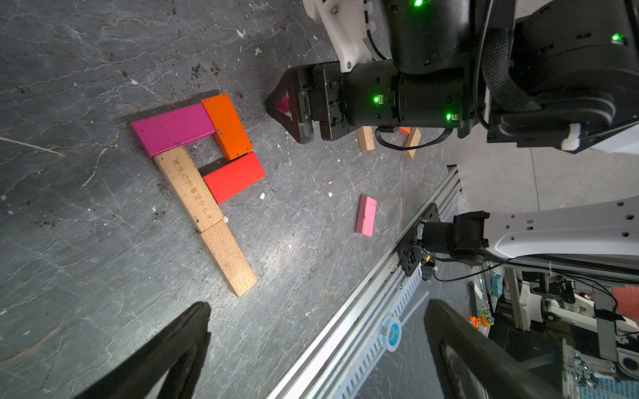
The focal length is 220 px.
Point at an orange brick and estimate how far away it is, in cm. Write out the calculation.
Position in the image: (231, 137)
Edges: (216, 130), (239, 119)
Size in pixels = √((239 − 216)² + (130 − 119)²) = 25 px
True size ≈ 2.7 cm
Depth = focal length × true size ÷ size in pixels = 220 × 2.7 ÷ 25 = 23.8 cm
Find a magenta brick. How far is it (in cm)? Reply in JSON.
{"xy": [167, 130], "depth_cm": 19.8}
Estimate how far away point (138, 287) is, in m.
0.190
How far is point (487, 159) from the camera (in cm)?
64.5
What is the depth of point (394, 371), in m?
0.419
